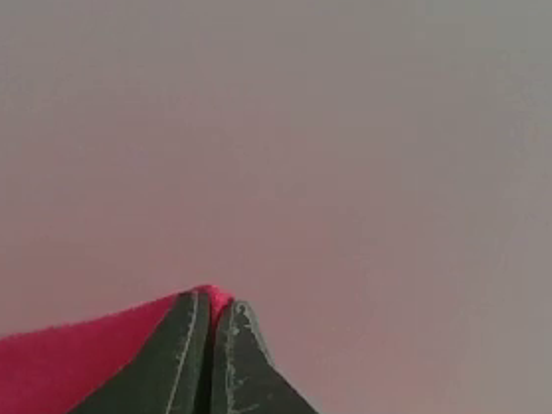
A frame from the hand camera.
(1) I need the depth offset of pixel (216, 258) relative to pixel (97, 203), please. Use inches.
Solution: 2.3
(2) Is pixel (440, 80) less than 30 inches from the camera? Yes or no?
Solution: yes
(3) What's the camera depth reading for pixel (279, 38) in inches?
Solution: 14.1
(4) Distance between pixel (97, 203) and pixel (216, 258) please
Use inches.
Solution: 3.4
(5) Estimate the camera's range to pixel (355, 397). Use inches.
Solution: 24.3
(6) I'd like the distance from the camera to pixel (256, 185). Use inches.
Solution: 16.0
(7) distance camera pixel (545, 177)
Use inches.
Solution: 20.0
